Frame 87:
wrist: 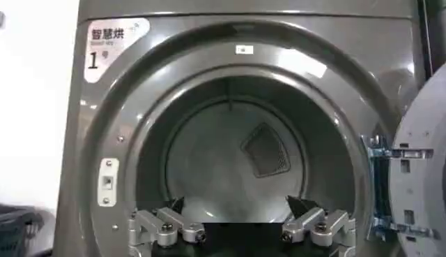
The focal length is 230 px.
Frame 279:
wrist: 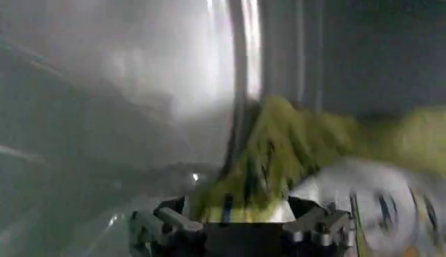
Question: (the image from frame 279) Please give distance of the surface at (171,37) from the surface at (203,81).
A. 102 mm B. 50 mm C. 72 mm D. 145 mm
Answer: B

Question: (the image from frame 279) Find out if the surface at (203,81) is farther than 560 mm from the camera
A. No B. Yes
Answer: A

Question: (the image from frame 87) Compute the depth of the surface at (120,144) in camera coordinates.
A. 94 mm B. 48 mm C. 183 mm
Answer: C

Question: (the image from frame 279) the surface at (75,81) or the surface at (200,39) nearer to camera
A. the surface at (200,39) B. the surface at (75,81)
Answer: B

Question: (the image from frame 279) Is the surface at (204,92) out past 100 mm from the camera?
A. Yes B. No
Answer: A

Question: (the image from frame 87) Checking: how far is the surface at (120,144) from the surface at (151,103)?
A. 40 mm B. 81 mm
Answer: A

